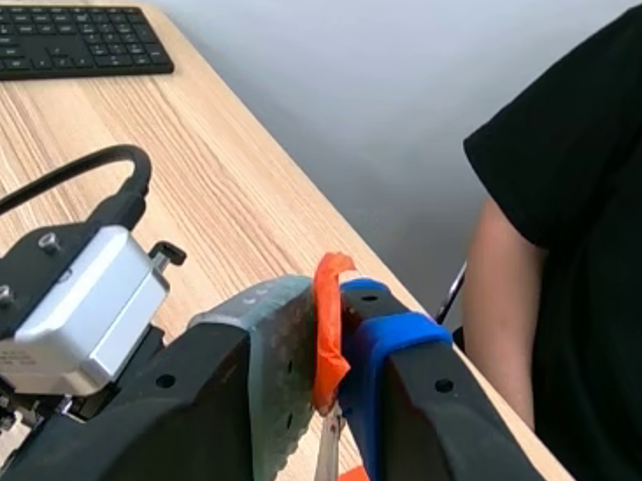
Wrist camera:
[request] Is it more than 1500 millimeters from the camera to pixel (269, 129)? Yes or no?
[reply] No
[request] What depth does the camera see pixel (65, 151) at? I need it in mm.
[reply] That's 631 millimeters.
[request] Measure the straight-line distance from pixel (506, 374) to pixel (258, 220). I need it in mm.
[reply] Around 293 millimeters, point to point.
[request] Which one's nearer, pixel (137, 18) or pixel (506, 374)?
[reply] The nearer one is pixel (506, 374).
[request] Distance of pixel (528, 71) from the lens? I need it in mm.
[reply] It's 850 millimeters away.
